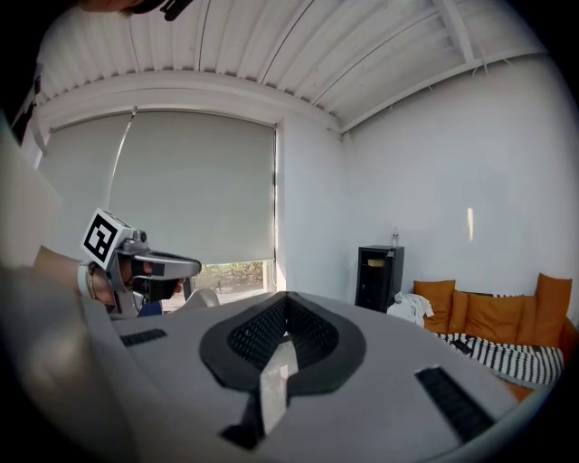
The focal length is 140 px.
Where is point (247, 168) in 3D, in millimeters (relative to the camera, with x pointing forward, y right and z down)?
(1355, -455, -625)

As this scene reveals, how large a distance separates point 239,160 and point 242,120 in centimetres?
54.9

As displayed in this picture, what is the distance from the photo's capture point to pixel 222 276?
1.382m

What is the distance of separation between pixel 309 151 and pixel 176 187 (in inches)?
58.43

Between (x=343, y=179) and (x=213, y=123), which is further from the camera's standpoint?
(x=343, y=179)

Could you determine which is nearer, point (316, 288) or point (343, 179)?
point (316, 288)

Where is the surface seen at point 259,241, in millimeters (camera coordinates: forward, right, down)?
(1394, -322, 153)

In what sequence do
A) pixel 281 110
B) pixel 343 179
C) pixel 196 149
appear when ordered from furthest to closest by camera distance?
pixel 343 179
pixel 281 110
pixel 196 149

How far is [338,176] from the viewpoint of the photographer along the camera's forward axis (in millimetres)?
1744

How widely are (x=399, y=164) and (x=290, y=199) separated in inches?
51.37

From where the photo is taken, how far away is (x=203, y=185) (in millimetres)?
1146

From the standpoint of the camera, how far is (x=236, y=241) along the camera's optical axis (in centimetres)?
128.5

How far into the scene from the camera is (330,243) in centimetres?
159.9

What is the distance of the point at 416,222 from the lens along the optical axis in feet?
3.623

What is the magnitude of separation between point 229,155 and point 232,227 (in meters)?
0.750

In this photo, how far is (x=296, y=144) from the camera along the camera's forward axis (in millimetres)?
1428

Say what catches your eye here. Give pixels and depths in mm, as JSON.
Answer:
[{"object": "fridge", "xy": [379, 279], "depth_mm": 1220}]

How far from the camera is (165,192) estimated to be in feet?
3.205
